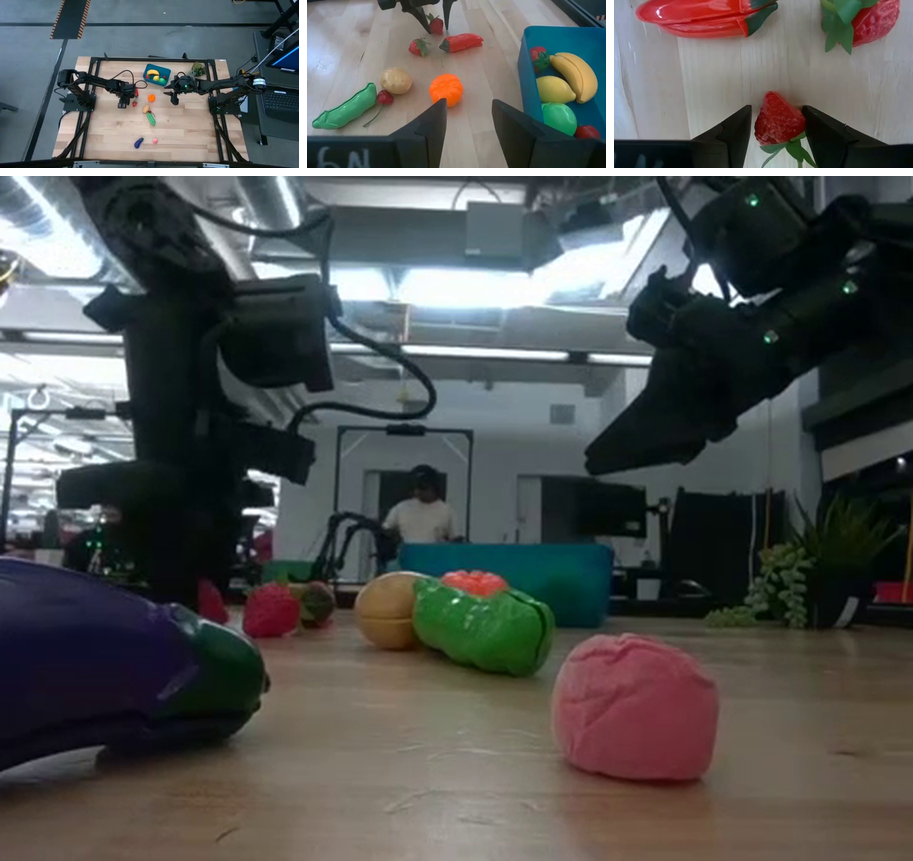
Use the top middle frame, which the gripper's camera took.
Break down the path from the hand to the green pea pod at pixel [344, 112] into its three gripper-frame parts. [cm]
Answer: Left: 17.0 cm, down: 6.0 cm, forward: 9.0 cm
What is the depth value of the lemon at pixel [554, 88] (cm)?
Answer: About 20.3 cm
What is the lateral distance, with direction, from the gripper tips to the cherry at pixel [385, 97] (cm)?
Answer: Left: 12.0 cm
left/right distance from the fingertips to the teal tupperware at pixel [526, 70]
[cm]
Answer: Right: 8.9 cm
